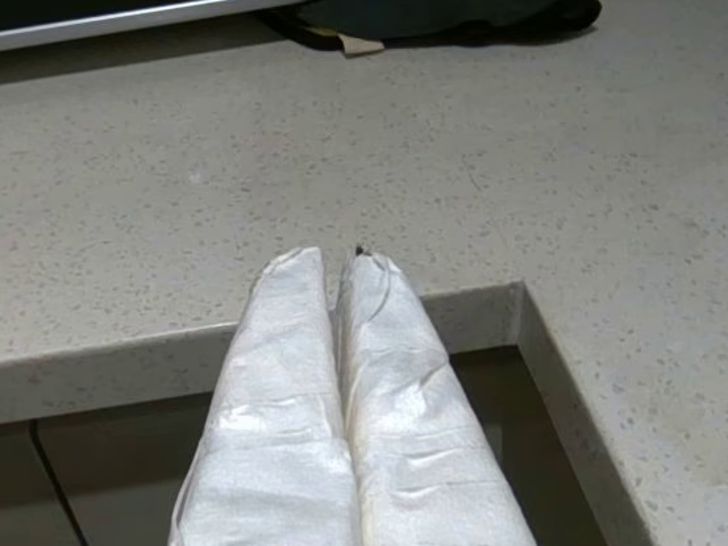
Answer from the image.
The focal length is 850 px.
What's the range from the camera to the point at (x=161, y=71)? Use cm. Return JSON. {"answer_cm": 47.4}
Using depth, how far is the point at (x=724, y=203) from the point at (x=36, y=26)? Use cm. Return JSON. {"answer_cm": 35.2}
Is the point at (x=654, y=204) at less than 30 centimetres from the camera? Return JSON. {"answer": false}
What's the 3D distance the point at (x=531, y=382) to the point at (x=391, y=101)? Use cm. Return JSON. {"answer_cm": 16.8}
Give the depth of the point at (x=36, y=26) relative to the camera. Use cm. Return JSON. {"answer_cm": 44.8}
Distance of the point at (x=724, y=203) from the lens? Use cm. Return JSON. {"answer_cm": 37.8}
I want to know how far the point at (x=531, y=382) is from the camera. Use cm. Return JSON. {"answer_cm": 34.9}
